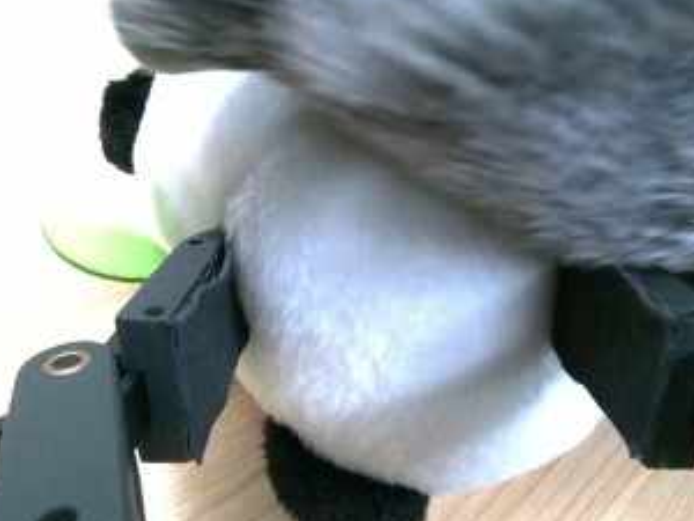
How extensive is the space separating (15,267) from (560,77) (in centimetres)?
16.7

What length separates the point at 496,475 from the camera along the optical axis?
92 mm

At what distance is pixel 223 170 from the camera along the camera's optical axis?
0.280 ft

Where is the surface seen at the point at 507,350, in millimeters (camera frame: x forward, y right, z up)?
(81, 26, -15)

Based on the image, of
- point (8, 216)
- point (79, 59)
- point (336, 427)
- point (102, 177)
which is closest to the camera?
point (336, 427)

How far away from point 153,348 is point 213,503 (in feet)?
0.300

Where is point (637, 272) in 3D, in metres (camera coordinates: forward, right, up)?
(0.084, 0.049, -0.002)

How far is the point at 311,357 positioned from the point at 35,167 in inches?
6.38

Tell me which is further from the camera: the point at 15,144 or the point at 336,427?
the point at 15,144

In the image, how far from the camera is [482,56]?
0.062 metres

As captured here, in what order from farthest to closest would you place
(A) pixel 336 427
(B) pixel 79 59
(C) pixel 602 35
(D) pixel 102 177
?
(B) pixel 79 59, (D) pixel 102 177, (A) pixel 336 427, (C) pixel 602 35

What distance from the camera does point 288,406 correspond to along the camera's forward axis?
85 mm

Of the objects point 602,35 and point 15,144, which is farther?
point 15,144

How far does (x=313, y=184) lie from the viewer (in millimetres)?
76

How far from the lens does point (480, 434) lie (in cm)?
8.7

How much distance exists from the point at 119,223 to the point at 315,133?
129 mm

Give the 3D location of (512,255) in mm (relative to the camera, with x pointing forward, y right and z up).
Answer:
(77, 25, 1)

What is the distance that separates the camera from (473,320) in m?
0.077

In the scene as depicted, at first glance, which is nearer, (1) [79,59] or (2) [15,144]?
(2) [15,144]

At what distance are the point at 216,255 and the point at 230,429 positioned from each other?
0.086 meters

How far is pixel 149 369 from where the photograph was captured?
6.3cm

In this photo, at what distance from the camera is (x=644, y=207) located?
0.255ft
